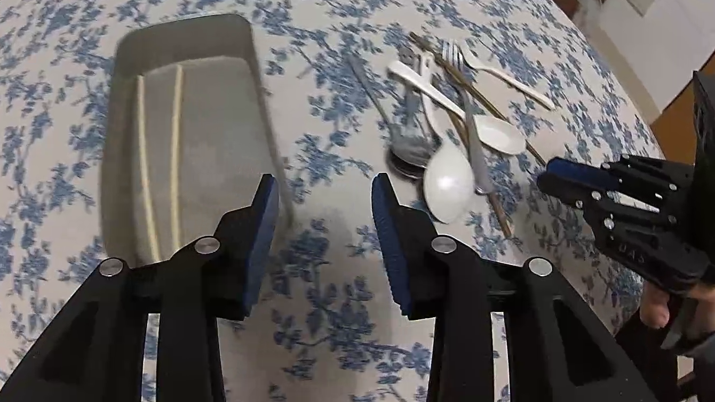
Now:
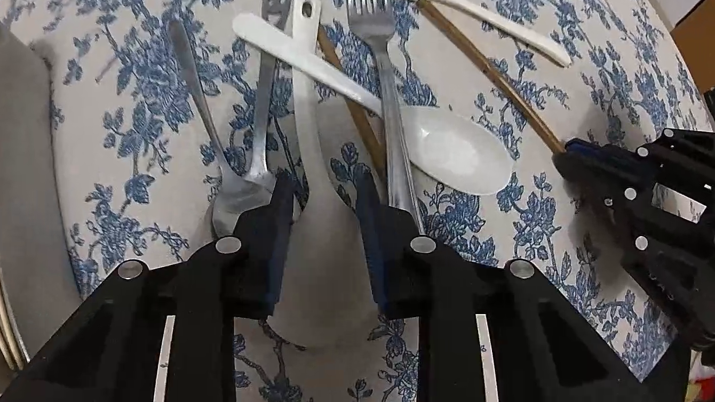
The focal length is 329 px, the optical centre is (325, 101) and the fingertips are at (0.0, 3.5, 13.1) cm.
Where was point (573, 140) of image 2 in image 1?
[554, 158]
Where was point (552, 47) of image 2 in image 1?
[545, 99]
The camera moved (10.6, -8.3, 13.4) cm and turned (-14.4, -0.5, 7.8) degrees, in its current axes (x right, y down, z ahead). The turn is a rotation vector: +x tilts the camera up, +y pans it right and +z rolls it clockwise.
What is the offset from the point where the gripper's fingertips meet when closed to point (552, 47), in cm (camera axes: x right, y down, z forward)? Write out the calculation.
Same point in image 1: (545, 99)
Lens distortion: noticeable, but triangulation still works here
Corrected for the turn = (545, 99) rotated by (14.4, 0.5, -7.8) degrees = (551, -18)
Shift in y = -18 - 47 = -65 px
Pixels from centre = -18 - 101 = -119 px
Depth = (focal length * move down - pixels from centre * move ahead) / shift = (329 * (-8.3) - (-119) * 13.4) / (-65) = (-2730.7 - (-1594.6)) / (-65) = -1136.1 / (-65) = 17.5 cm
Right of the camera: about 14.8 cm
Down from the camera: about -3.5 cm
Offset = (right, down, depth) - fingertips = (14.8, -3.5, 17.5) - (0.0, 3.5, 13.1) = (14.8, -7.0, 4.4) cm
Between the fingers? no
